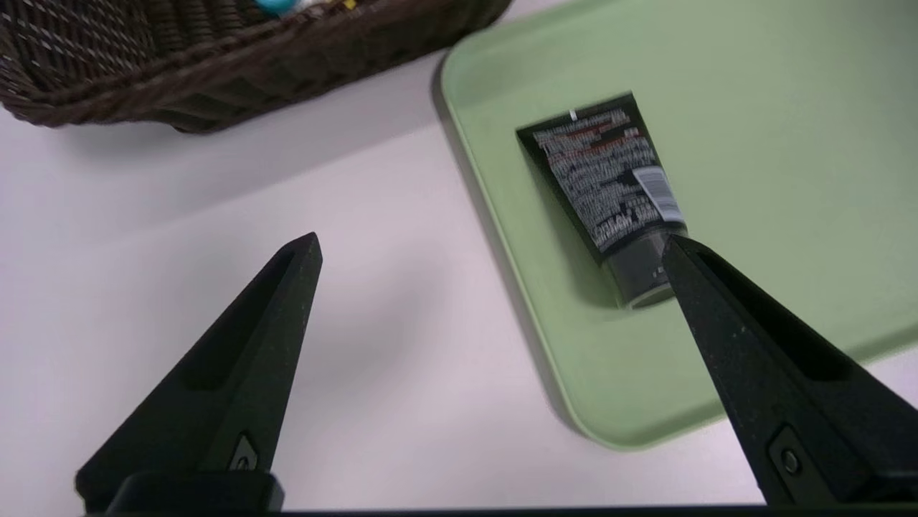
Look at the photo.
The longest visible dimension of the black squeeze tube is 5.1 inches.
Measured from the camera, the green tray is 11.4 inches away.
In reality, the black squeeze tube is 2.1 inches wide.
